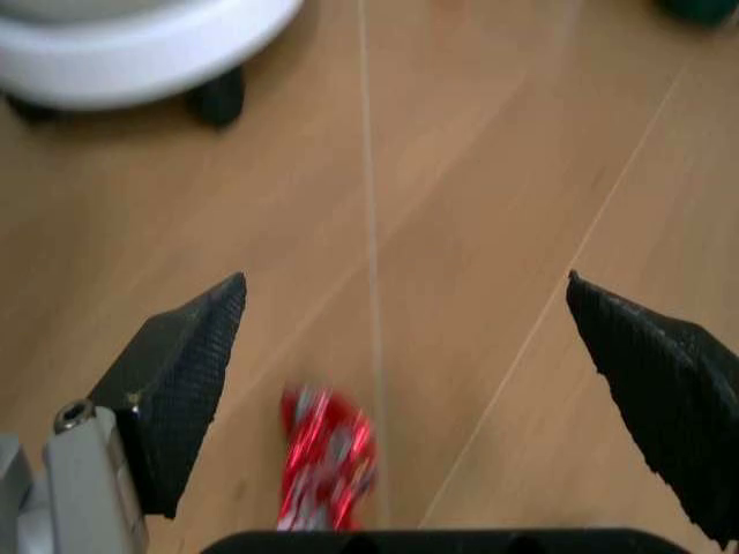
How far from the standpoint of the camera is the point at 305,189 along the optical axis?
0.394 m

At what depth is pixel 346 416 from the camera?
25.2 cm

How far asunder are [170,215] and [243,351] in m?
0.152

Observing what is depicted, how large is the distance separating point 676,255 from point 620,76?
0.219 metres

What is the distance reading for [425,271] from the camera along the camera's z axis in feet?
1.132

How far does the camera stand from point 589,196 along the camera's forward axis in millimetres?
382

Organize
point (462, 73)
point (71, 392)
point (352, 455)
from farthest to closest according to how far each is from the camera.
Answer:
point (462, 73) → point (71, 392) → point (352, 455)

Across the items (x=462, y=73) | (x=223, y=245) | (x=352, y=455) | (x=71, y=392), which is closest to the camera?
(x=352, y=455)

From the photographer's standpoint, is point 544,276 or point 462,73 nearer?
point 544,276

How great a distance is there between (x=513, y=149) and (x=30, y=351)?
48.4 cm

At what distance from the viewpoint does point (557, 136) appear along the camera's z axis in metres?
0.424

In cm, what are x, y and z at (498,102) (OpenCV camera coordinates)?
(15.8, -16.1, 45.3)

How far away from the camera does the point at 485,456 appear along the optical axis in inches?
10.71

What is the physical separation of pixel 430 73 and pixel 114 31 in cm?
34.4

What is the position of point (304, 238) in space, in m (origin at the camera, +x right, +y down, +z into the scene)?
(-0.062, -0.030, 0.365)

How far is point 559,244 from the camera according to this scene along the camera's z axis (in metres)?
0.356

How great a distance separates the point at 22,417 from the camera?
0.945ft

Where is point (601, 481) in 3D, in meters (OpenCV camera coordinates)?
(0.165, 0.107, 0.263)

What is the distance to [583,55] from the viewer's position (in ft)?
1.616

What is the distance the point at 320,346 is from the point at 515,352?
16.1cm

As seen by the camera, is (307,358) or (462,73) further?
(462,73)

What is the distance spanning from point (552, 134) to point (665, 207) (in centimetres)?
12.4

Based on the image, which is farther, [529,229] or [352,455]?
[529,229]
